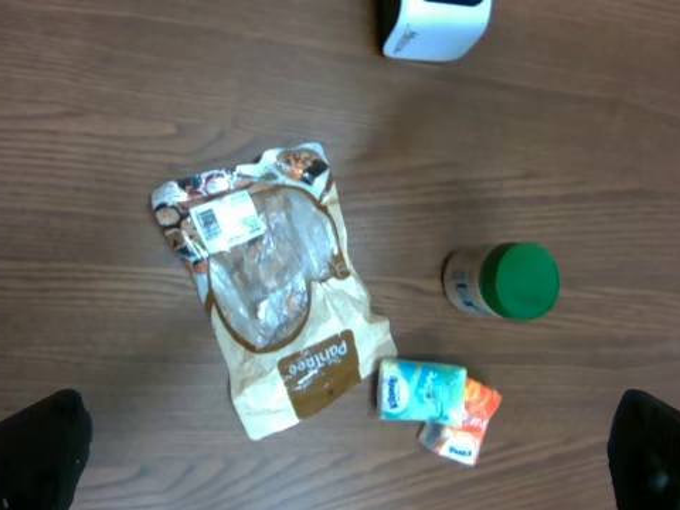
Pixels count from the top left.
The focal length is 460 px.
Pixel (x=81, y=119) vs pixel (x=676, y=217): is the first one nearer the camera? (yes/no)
Yes
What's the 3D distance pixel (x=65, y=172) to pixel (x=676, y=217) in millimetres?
656 millimeters
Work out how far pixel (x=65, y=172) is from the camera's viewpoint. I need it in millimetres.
357 millimeters
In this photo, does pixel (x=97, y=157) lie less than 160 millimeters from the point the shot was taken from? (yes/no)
No
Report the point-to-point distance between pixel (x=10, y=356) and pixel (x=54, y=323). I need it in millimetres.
38 millimeters
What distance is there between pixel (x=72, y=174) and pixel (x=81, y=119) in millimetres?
46 millimeters
